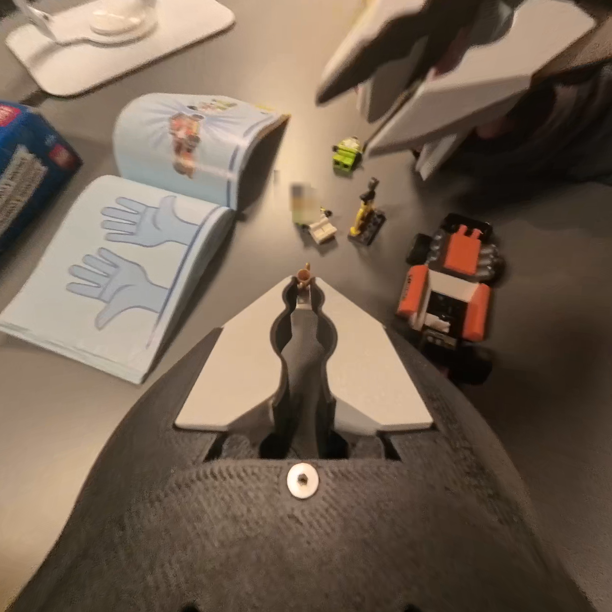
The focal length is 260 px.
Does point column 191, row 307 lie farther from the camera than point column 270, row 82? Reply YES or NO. NO.
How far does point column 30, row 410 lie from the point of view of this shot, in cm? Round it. 15cm.
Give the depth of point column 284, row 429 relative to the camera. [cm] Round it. 14cm.
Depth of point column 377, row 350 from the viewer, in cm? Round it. 9cm.
